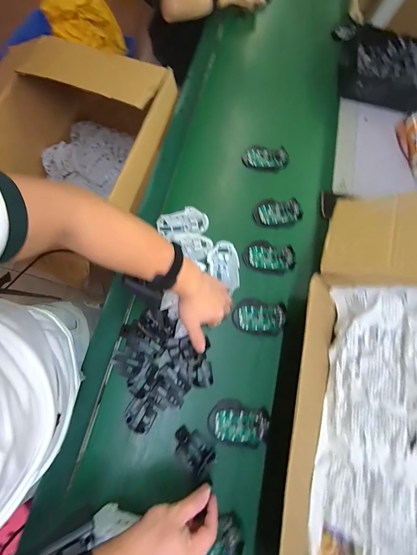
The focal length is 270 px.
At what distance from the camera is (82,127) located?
0.875 metres

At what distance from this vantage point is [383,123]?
2.492 feet

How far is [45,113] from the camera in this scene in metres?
0.666

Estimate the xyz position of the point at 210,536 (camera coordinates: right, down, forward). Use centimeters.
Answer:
(-0.3, 34.6, 41.6)

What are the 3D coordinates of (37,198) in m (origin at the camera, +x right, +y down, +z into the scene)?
(-0.167, -0.079, 0.237)

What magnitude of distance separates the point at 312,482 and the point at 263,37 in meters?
1.183

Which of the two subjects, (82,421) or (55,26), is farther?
(55,26)

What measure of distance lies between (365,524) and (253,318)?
0.320m

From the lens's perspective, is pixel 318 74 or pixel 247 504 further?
pixel 318 74

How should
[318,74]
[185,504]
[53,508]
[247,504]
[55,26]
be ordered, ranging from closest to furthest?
[185,504]
[53,508]
[247,504]
[318,74]
[55,26]

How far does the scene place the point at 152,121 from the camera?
62.1cm

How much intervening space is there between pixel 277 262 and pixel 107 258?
407 mm

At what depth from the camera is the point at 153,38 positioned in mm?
975

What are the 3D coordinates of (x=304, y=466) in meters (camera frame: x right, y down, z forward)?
(0.137, 0.276, 0.464)

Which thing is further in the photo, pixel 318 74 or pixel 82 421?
pixel 318 74

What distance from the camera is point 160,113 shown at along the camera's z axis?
634 millimetres

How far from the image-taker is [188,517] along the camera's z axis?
1.383 feet

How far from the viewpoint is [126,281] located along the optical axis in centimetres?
41.1

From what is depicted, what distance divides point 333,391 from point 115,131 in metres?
0.971

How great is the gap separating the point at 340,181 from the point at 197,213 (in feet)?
1.262

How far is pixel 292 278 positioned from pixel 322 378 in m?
0.208

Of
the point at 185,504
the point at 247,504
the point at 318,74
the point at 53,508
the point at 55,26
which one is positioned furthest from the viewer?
the point at 55,26

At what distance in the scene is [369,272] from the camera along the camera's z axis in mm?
455
